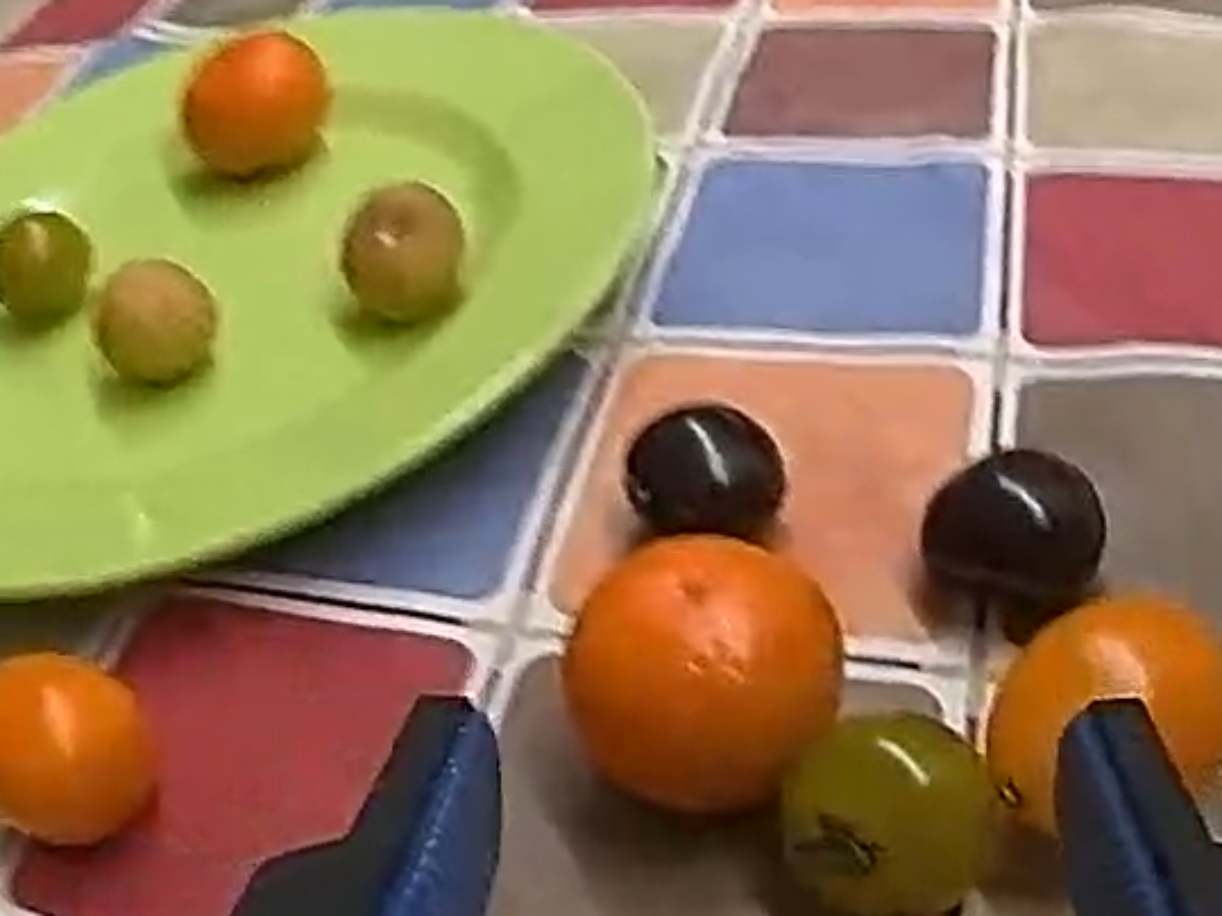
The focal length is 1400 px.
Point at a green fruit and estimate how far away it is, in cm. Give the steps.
Location: (889, 815)
Opposite edges: (778, 817), (1005, 817)
Size in the image = 1005 - 778 = 227 px
Real size ≈ 2.9 cm
Depth = focal length · real size / size in the image = 1400 · 2.9 / 227 = 17.9 cm
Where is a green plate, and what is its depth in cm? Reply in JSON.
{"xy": [69, 470], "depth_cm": 26.2}
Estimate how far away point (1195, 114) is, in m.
0.335
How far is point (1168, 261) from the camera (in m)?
0.289
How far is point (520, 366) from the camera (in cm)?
24.8
